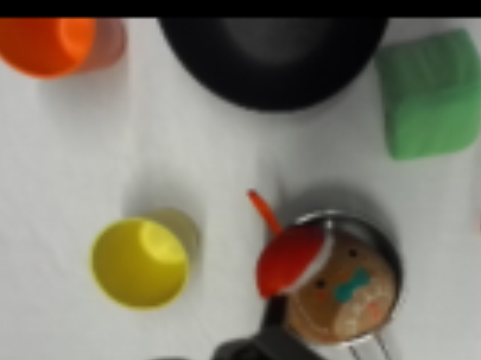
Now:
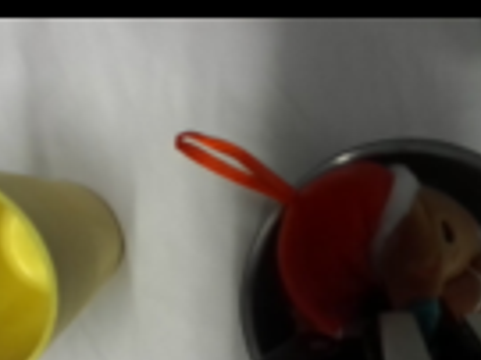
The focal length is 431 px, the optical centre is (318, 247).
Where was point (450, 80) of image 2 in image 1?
[368, 167]
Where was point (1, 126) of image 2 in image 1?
[141, 180]
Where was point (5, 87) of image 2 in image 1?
[144, 162]
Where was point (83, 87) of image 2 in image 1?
[183, 163]
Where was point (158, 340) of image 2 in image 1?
[213, 289]
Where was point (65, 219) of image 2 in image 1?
[184, 236]
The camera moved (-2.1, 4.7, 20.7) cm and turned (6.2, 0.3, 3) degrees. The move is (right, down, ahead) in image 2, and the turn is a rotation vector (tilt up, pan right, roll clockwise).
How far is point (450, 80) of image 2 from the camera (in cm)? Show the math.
Same point in image 1: (368, 167)
Lens distortion: small
Without the rotation = (368, 167) rotated by (-6.2, -0.3, -3) degrees = (362, 212)
Shift in y = 212 - 80 = 132 px
Pixels from centre = 212 - 247 = -35 px
Depth = (focal length × move down - pixels from centre × move ahead) / shift = (431 × 4.7 - (-35) × 20.7) / 132 = (2025.7 - (-724.5)) / 132 = 2750.2 / 132 = 20.8 cm
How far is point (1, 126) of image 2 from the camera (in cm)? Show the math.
Same point in image 1: (141, 180)
Lens distortion: small
Without the rotation = (141, 180) rotated by (-6.2, -0.3, -3) degrees = (138, 236)
Shift in x = 138 - 1 = 137 px
Pixels from centre = 138 - 318 = -180 px
Depth = (focal length × move right - pixels from centre × move ahead) / shift = (431 × (-2.1) - (-180) × 20.7) / 137 = (-905.1 - (-3726)) / 137 = 2820.9 / 137 = 20.6 cm
